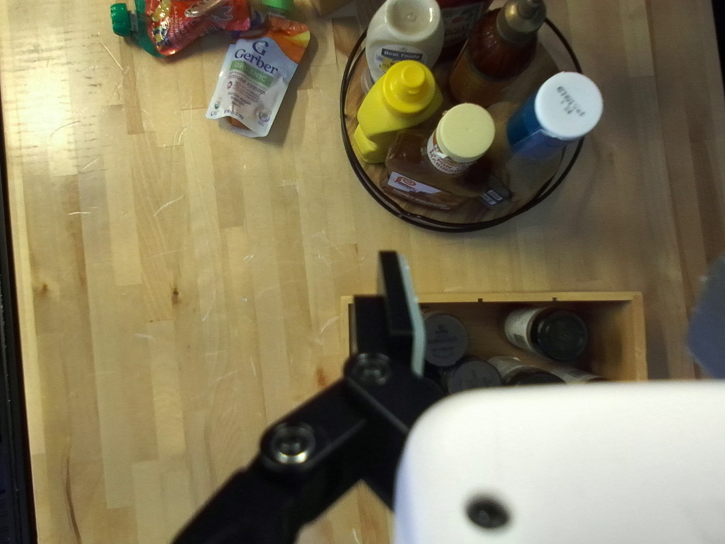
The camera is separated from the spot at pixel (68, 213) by 53cm.
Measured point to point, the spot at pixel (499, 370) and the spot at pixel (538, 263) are 14cm apart.
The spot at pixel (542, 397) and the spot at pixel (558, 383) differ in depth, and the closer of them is the spot at pixel (542, 397).
